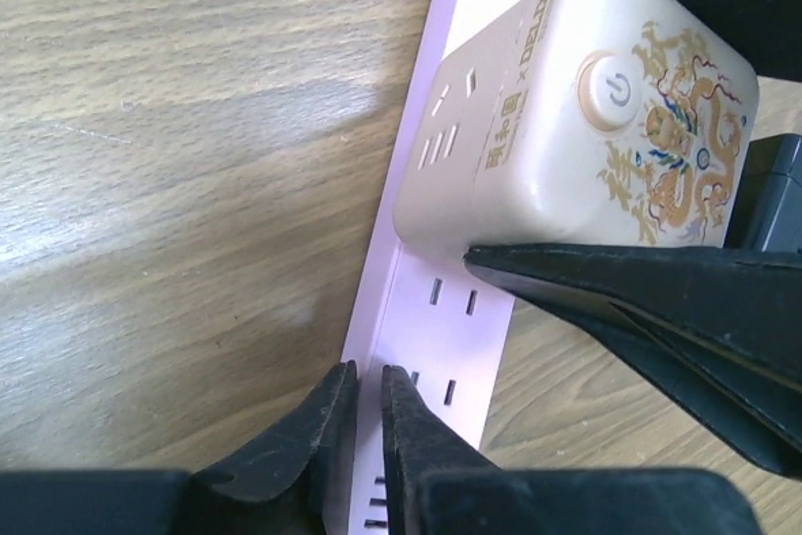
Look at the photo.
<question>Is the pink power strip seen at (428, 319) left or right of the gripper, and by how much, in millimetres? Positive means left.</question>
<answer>-17</answer>
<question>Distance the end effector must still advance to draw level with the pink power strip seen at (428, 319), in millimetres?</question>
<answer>15</answer>
